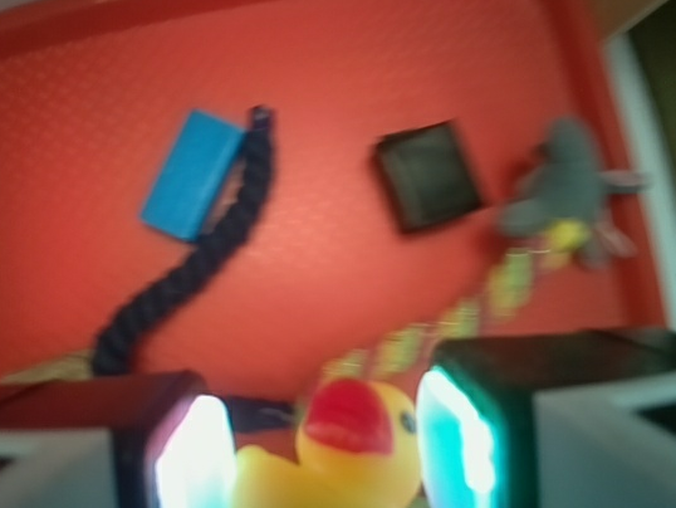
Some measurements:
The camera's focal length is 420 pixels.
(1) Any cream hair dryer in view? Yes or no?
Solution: no
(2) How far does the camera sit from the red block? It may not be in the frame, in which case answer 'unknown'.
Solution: unknown
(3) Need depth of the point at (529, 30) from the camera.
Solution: 252 millimetres
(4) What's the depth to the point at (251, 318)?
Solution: 221 millimetres
